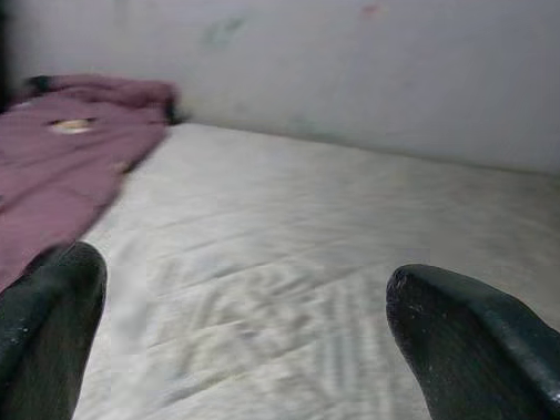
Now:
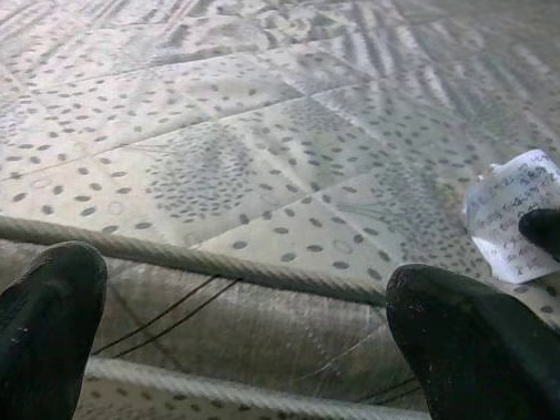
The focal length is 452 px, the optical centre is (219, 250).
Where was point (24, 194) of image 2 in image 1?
out of view
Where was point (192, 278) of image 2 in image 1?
out of view
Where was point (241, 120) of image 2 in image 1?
out of view
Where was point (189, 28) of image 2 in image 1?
[195, 345]
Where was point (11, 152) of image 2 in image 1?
out of view
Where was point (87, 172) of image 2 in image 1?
out of view
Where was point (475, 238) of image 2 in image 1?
out of view
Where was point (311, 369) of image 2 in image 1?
out of view
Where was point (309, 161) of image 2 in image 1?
out of view
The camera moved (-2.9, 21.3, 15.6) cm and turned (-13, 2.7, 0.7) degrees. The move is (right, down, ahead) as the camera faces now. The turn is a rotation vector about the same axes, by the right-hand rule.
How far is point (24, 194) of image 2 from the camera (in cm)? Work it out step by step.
Same point in image 1: out of view, so can't triangulate
Depth by eye ≈ 24.8 cm
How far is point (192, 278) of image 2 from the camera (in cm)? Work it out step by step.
Same point in image 1: out of view, so can't triangulate
Depth by eye ≈ 22.4 cm
